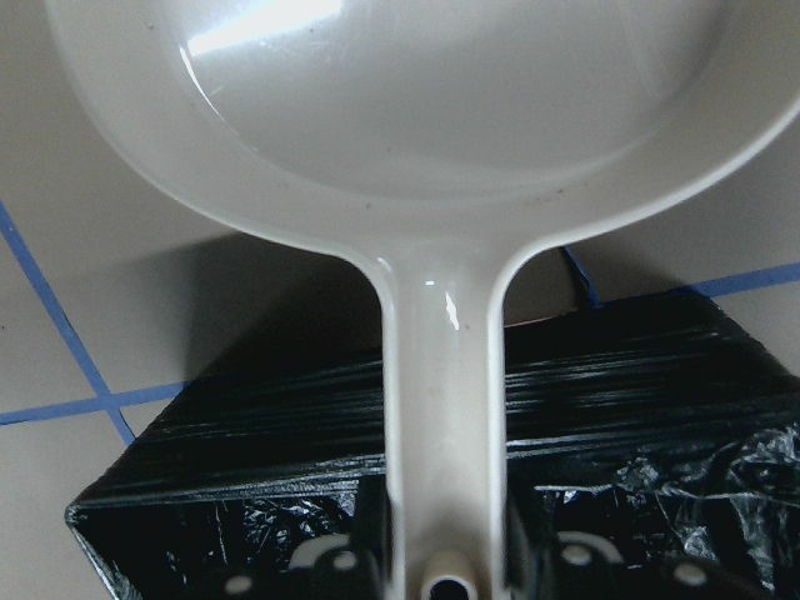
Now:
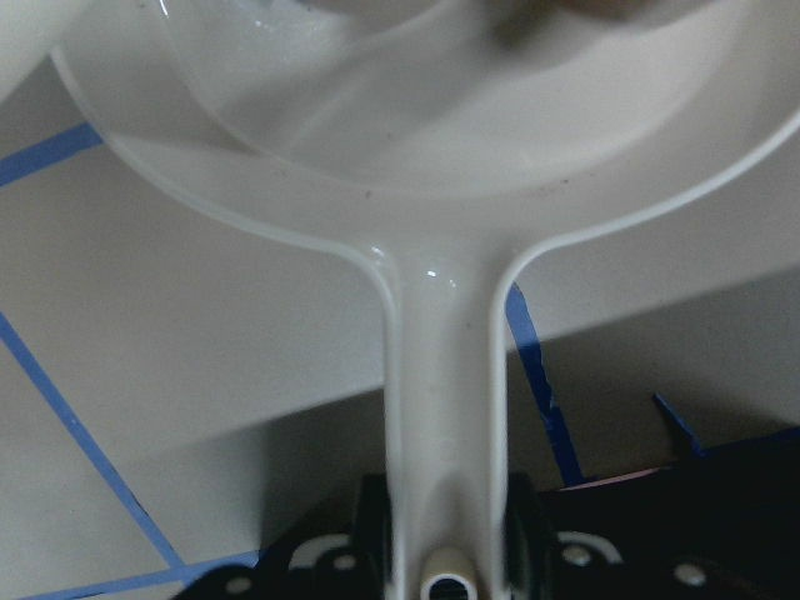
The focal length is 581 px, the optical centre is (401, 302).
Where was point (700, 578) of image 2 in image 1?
on the gripper
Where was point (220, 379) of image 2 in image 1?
[155, 193]
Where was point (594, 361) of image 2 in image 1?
hidden
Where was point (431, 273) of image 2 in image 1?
moved
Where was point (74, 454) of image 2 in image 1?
[8, 265]
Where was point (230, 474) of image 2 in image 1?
[159, 297]
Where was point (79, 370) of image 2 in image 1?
[18, 173]
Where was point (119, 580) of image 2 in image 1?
[45, 406]
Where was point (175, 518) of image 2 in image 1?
[103, 341]
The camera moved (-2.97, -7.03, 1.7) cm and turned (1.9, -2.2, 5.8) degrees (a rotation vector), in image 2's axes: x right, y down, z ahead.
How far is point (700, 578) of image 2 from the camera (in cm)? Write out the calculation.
In image 1: it moves with the camera, so can't triangulate
Depth by eye: about 10.2 cm
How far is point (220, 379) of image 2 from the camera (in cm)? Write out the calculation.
In image 1: (155, 193)
Lens distortion: small
Without the rotation = (155, 193) rotated by (-1.9, 2.2, -5.8) degrees = (173, 238)
Shift in y = 238 - 379 = -141 px
Pixels from centre = 238 - 302 = -64 px
Depth = (focal length * move down - pixels from centre * move ahead) / shift = (581 * (-7.03) - (-64) * 1.7) / (-141) = (-4084.43 - (-108.8)) / (-141) = -3975.63 / (-141) = 28.2 cm
